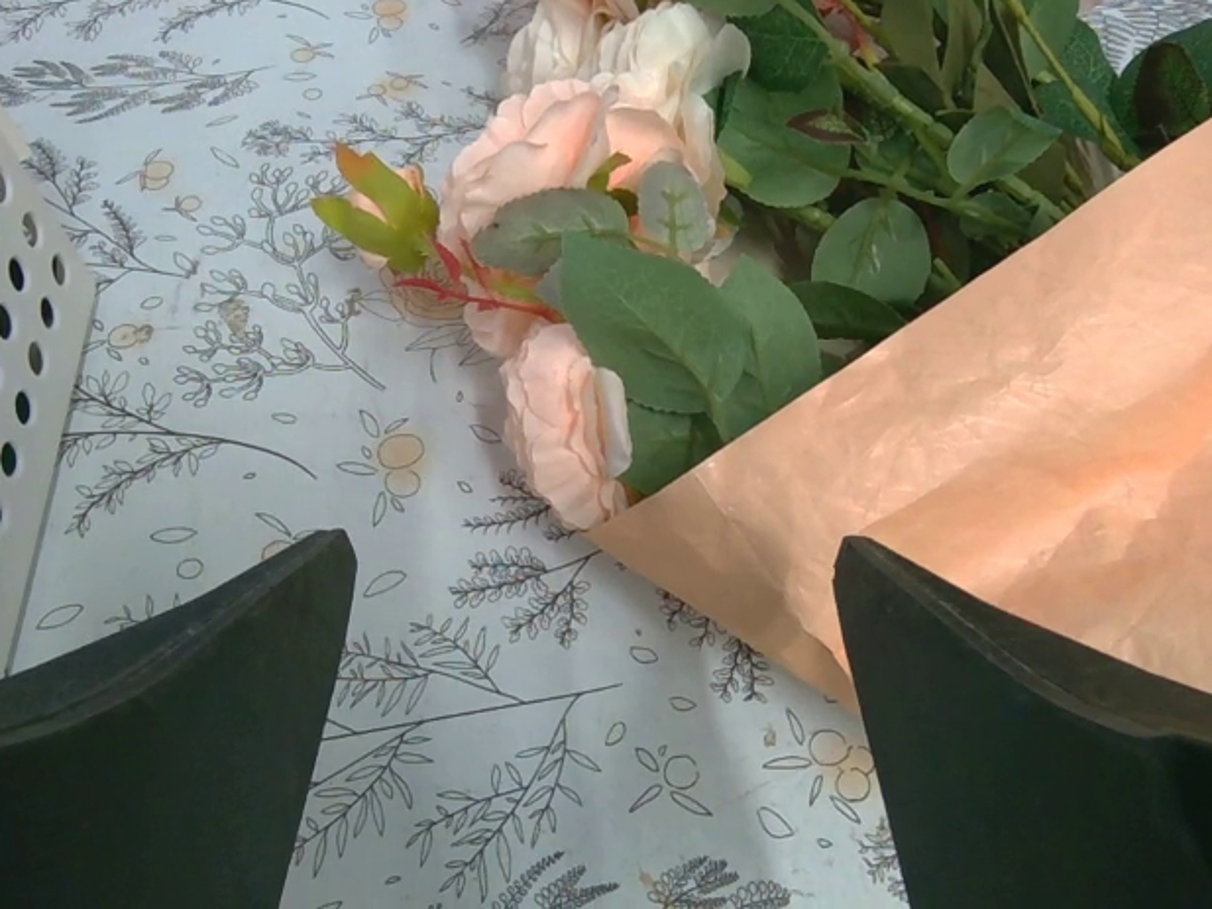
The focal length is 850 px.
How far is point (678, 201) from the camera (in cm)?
21.5
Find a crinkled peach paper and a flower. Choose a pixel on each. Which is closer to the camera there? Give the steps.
Crinkled peach paper: at (1130, 438), depth ≈ 17.8 cm
Flower: at (568, 413), depth ≈ 20.2 cm
Depths: 17.8 < 20.2
Closer: crinkled peach paper
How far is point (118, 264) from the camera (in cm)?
26.5
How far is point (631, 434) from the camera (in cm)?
20.1
